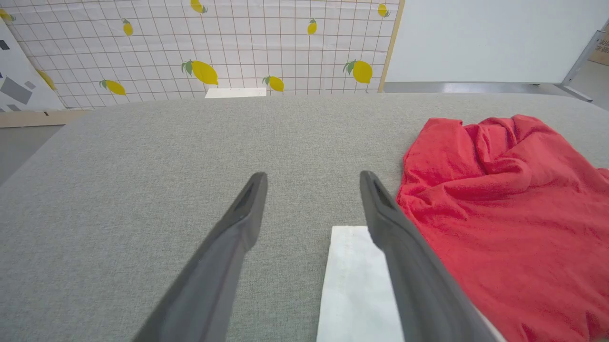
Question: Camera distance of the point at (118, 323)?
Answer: It's about 159 mm away.

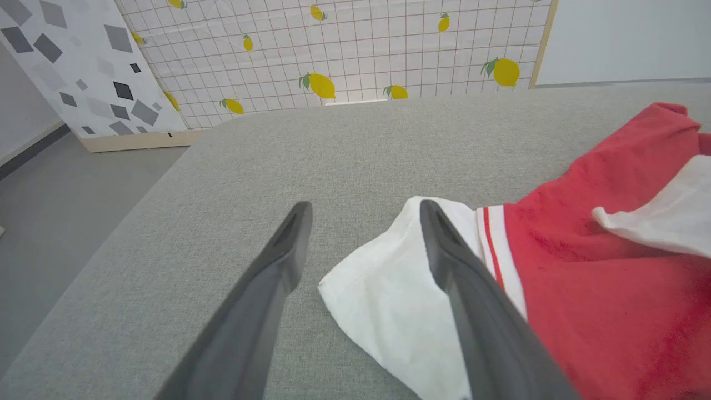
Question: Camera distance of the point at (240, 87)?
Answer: It's about 956 mm away.

